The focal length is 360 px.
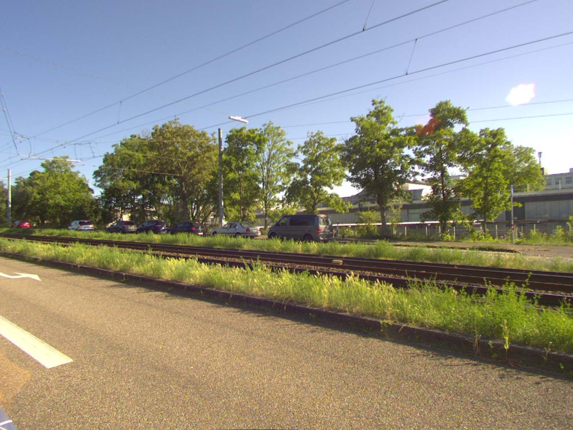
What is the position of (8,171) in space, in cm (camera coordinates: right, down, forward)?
(-5263, -799, 6384)

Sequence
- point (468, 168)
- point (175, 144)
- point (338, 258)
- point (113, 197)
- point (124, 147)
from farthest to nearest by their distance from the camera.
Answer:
point (113, 197), point (124, 147), point (175, 144), point (468, 168), point (338, 258)

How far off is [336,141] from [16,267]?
89.5 feet

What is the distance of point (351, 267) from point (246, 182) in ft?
99.0

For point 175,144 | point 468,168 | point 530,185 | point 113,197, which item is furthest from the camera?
point 530,185

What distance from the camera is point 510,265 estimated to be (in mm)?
10740

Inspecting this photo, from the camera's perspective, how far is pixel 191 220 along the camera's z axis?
48589 millimetres

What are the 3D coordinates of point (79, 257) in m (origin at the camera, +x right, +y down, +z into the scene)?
(-6.47, 1.28, 10.72)

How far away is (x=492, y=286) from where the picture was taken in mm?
7976

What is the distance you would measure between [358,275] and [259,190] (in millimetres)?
28542

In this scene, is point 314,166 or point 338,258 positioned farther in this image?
point 314,166

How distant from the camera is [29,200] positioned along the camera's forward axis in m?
69.0

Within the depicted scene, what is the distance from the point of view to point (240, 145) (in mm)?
37775

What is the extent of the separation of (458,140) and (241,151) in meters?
19.4

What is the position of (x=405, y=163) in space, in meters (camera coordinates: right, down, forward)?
(7.74, -3.27, 24.09)

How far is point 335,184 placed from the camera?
31853 mm

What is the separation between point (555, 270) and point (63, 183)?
70120 mm

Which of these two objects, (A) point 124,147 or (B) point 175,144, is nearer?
(B) point 175,144

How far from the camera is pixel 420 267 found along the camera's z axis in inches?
438

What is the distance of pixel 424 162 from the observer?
2506 centimetres

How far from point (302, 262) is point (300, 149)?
24.6m

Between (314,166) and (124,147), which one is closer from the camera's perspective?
(314,166)

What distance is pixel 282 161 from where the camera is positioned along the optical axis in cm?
4284
